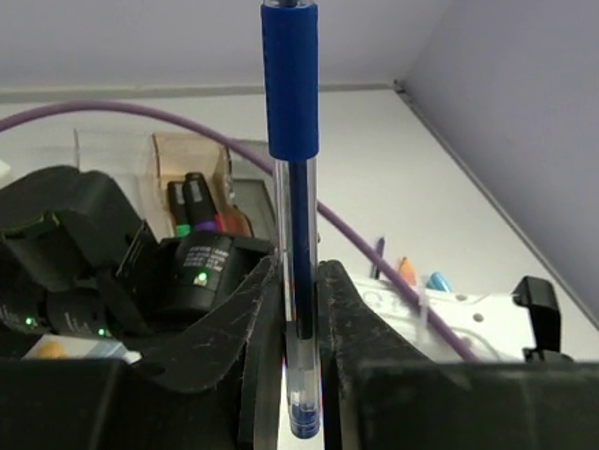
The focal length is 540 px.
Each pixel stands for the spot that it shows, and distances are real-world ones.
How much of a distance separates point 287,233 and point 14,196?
24.0cm

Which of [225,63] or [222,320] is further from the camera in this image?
[225,63]

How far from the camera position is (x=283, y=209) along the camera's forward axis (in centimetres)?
11.6

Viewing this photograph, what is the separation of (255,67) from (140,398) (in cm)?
85.9

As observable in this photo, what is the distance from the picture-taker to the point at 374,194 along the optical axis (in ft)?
2.608

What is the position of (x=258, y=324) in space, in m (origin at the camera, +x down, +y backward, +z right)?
(0.018, -0.097, -0.007)

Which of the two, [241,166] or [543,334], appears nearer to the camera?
[543,334]

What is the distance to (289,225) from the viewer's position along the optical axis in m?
0.118

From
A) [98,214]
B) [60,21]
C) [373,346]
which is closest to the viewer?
[373,346]

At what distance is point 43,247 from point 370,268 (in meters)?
0.468

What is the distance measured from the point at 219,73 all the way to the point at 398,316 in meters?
0.606

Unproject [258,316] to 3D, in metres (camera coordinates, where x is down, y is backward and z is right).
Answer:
(0.017, -0.101, -0.008)

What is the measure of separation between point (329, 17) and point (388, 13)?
123 millimetres

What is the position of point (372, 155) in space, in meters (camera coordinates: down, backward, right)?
(-0.111, -0.856, 0.117)

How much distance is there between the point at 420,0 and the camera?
0.915m

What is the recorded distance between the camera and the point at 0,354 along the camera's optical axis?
37.6 cm

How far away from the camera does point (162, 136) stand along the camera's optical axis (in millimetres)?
616

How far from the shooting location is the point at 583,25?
776 millimetres

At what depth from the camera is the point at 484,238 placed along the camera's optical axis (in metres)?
0.825

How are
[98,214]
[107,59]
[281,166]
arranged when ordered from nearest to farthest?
[281,166]
[98,214]
[107,59]

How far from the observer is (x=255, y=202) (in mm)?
689

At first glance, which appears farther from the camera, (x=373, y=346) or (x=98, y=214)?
(x=98, y=214)

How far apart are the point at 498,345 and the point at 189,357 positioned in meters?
0.292
